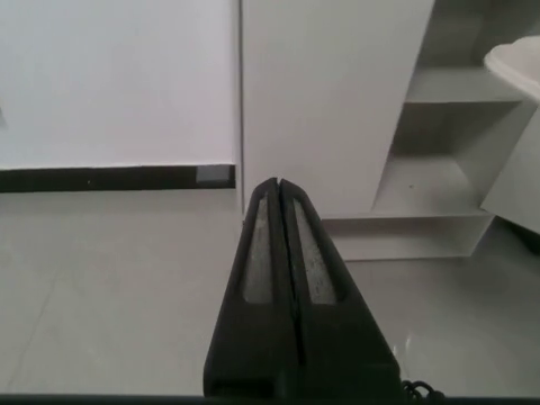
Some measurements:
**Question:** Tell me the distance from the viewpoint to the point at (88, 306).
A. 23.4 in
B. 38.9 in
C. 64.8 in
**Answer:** A. 23.4 in

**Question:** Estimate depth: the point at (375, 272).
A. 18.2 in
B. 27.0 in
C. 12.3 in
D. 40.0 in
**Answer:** B. 27.0 in

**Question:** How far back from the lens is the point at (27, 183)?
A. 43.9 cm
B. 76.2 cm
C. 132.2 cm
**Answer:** B. 76.2 cm

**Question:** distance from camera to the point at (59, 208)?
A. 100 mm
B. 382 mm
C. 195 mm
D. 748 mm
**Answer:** D. 748 mm

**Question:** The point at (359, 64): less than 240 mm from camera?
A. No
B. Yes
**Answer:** A. No

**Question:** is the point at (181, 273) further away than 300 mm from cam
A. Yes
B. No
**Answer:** A. Yes

